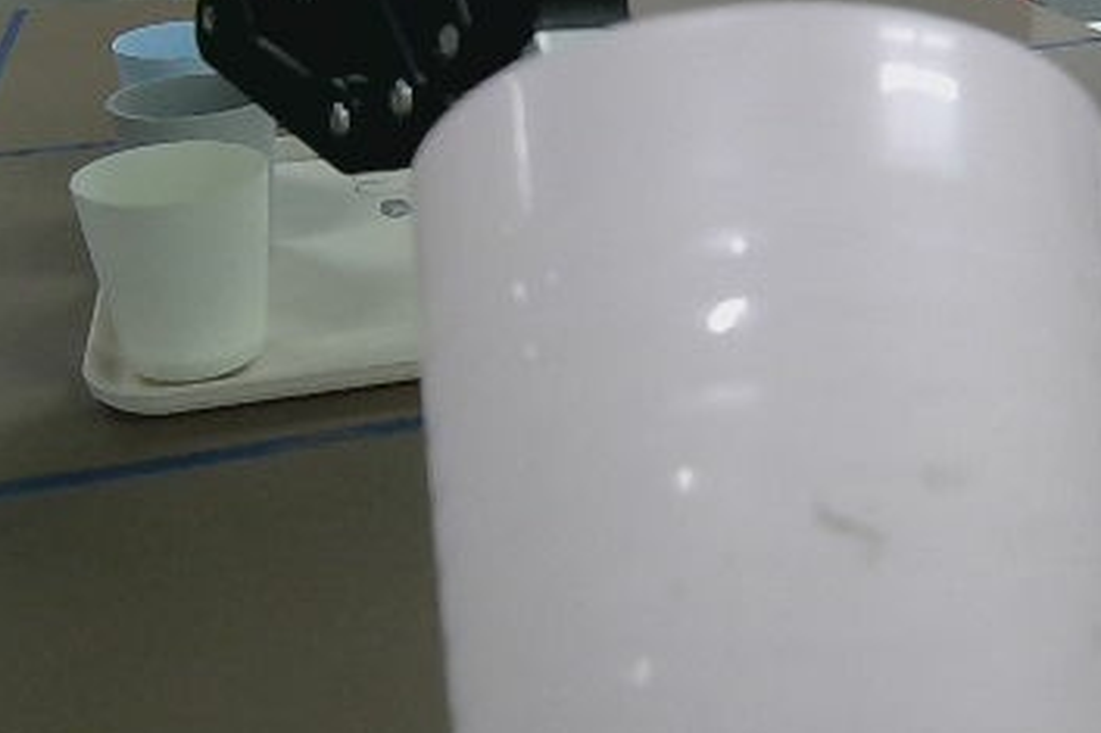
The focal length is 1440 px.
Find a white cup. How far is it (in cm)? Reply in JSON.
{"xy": [173, 213], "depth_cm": 55.5}
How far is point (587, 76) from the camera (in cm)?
12.8
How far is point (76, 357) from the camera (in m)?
0.62
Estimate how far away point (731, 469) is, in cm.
12.0
